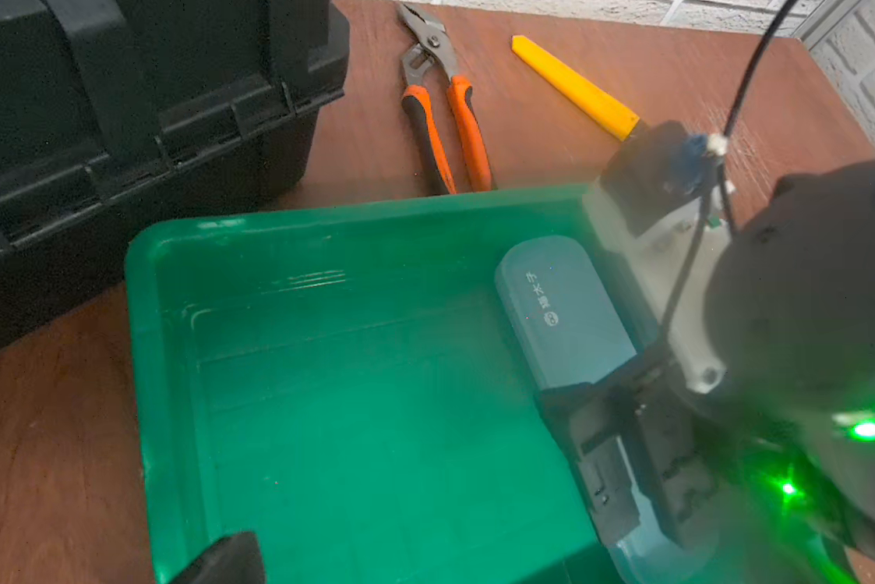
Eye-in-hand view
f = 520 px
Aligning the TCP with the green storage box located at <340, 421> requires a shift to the left.
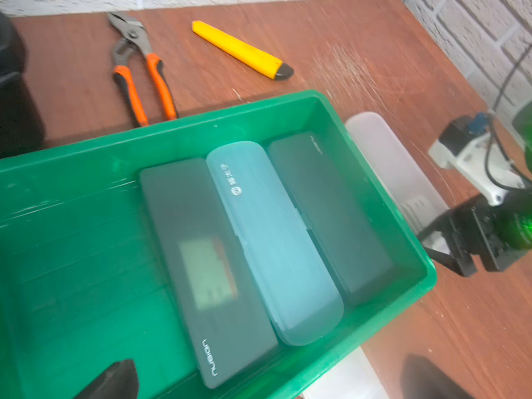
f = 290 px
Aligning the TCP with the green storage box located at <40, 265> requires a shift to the left.
